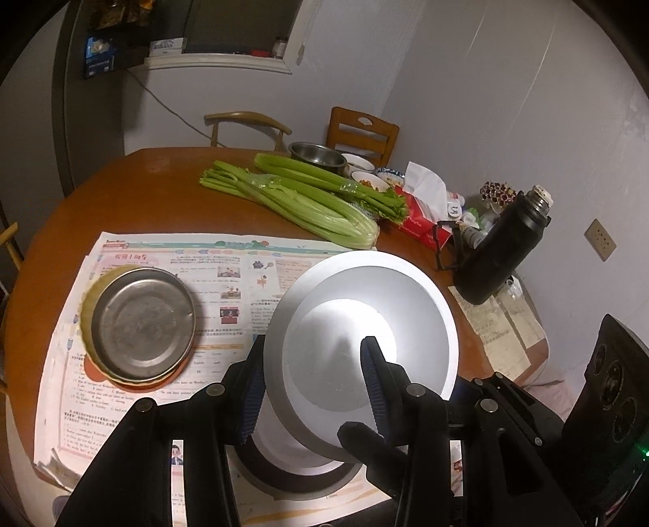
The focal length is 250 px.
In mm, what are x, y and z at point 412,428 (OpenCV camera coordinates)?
(30, 48, 66)

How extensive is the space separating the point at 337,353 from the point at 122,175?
2.162 feet

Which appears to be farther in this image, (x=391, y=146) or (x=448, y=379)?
(x=391, y=146)

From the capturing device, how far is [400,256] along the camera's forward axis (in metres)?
0.518

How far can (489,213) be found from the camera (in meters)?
0.699

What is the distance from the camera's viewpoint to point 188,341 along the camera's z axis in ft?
0.779

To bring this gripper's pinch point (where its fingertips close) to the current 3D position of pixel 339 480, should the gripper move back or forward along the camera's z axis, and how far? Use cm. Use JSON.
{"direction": "forward", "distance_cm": 4.8}

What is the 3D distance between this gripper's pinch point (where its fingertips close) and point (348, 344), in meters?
0.034

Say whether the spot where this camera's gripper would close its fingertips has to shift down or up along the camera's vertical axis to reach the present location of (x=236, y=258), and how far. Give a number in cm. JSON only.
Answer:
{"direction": "up", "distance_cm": 6.5}

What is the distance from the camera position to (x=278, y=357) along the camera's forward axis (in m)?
0.103

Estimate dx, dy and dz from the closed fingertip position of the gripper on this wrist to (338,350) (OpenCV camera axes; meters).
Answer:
(0.012, 0.012, 0.025)

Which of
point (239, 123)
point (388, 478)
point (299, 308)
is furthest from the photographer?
point (239, 123)

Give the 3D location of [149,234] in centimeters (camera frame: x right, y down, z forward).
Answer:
(-29.5, -7.5, 35.5)

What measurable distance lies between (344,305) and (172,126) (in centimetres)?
145.0

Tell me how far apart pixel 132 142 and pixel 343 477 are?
1633 millimetres

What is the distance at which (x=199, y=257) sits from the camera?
355 mm

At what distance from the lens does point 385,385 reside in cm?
8.4

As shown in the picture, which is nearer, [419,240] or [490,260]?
[490,260]

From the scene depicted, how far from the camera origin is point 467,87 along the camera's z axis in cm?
73.0

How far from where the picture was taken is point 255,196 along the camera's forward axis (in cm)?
46.9

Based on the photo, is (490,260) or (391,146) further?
(391,146)

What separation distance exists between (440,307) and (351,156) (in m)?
0.703

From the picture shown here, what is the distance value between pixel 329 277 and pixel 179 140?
1.471m

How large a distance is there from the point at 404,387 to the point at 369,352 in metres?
0.029

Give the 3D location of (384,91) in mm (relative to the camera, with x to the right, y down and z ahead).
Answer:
(396, -1143, 1191)

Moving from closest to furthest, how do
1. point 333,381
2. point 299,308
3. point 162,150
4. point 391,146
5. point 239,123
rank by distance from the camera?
point 299,308, point 333,381, point 162,150, point 239,123, point 391,146

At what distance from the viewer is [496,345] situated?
1.389 ft
